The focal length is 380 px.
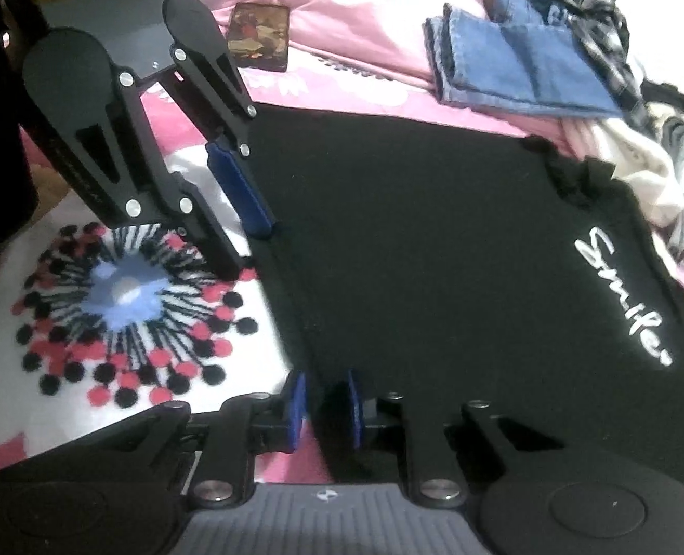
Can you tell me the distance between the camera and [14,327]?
5.43 inches

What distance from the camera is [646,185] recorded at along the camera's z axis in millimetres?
440

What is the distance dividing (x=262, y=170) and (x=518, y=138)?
34.0 centimetres

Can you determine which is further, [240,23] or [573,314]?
[240,23]

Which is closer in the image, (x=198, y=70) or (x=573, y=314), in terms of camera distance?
(x=198, y=70)

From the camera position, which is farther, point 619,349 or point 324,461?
point 619,349

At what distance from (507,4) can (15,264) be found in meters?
0.65

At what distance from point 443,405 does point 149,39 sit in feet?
0.73

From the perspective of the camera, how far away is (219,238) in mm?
172

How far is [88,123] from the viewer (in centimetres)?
11.3

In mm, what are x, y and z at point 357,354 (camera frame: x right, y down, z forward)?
(7, 36, 183)

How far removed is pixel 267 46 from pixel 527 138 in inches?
12.97

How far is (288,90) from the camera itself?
33.2cm

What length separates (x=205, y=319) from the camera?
0.17 meters

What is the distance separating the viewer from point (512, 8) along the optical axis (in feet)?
1.46

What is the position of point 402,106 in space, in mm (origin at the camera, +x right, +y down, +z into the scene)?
(67, -189, 398)

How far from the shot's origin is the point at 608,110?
453mm

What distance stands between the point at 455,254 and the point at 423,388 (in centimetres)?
10.7

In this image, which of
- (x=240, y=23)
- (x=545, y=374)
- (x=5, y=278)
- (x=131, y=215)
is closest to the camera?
(x=131, y=215)

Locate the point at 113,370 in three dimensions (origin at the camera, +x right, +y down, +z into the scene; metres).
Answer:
(-0.099, 0.040, 0.145)

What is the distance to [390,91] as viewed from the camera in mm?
419

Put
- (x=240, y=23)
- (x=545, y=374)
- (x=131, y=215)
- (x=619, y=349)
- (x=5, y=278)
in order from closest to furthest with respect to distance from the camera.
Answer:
(x=131, y=215), (x=5, y=278), (x=545, y=374), (x=619, y=349), (x=240, y=23)

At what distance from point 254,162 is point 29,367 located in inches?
7.23
